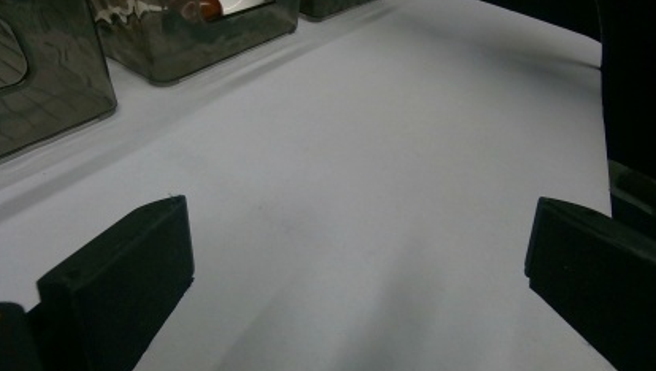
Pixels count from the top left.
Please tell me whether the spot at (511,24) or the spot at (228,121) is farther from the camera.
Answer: The spot at (511,24), by depth.
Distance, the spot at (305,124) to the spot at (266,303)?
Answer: roughly 117 millimetres
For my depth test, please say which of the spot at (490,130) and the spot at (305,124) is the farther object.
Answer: The spot at (490,130) is further away.
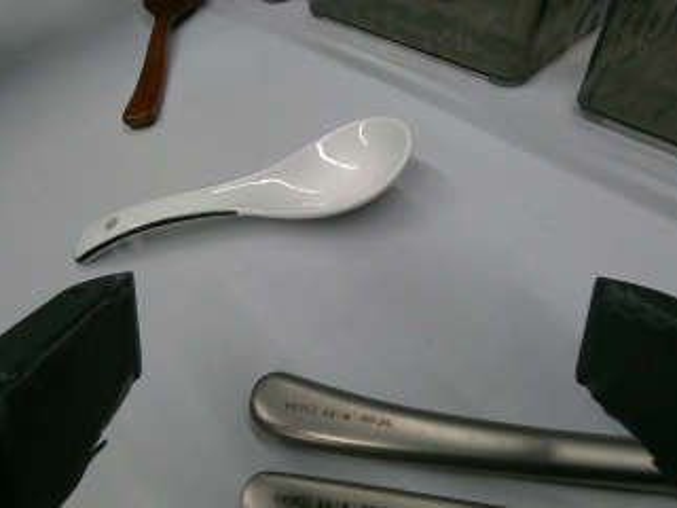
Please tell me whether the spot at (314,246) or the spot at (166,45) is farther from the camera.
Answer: The spot at (166,45), by depth.
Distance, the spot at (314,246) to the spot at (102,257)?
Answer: roughly 84 millimetres
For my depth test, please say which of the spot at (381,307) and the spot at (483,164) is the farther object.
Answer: The spot at (483,164) is further away.
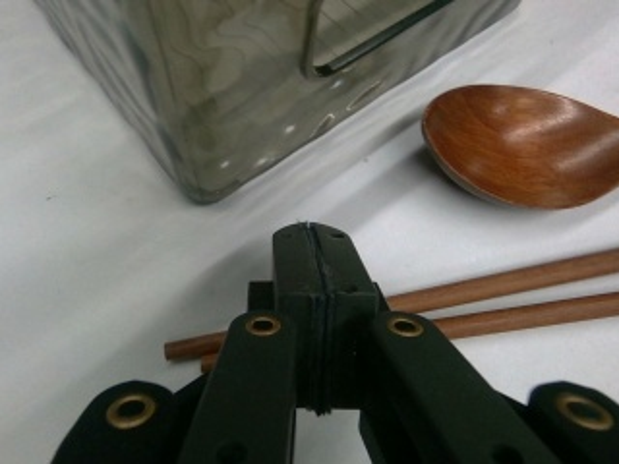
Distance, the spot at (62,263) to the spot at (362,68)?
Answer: roughly 101 millimetres
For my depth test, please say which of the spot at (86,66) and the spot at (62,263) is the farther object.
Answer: The spot at (86,66) is further away.
